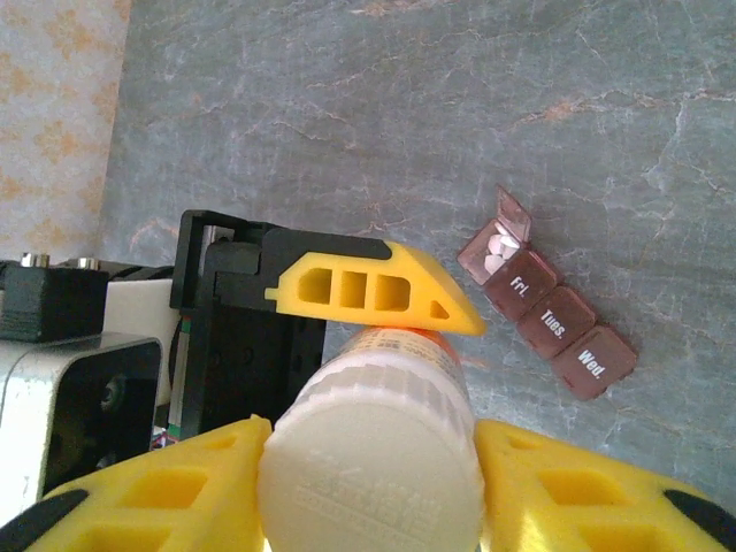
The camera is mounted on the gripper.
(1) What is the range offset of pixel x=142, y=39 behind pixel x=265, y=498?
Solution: Roughly 18.0 inches
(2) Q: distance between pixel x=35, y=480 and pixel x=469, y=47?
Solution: Roughly 12.2 inches
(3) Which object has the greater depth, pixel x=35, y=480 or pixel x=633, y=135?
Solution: Pixel x=633, y=135
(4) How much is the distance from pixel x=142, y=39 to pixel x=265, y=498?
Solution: Roughly 24.1 inches
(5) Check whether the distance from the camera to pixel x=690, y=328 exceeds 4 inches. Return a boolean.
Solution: True
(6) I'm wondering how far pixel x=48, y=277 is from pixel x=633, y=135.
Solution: Roughly 10.6 inches
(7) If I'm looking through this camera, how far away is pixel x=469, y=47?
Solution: Roughly 11.6 inches
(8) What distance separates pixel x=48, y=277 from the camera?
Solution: Roughly 3.7 inches
